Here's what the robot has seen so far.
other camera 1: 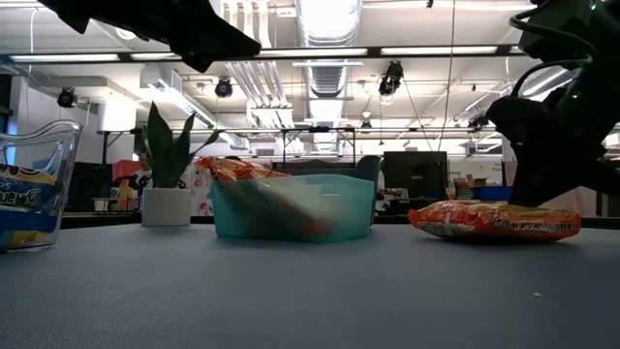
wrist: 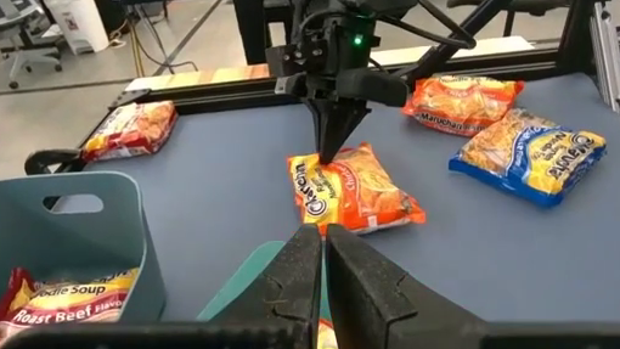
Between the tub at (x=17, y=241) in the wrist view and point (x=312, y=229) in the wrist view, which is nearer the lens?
Point (x=312, y=229) in the wrist view.
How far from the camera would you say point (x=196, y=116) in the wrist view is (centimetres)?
63.9 cm.
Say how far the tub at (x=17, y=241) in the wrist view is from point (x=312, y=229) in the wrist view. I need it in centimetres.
37.2 cm.
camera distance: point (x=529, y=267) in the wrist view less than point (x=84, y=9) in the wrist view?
Yes.
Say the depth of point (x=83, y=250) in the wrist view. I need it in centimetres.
37.3 cm.
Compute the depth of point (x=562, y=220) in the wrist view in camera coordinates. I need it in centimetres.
38.5 cm.
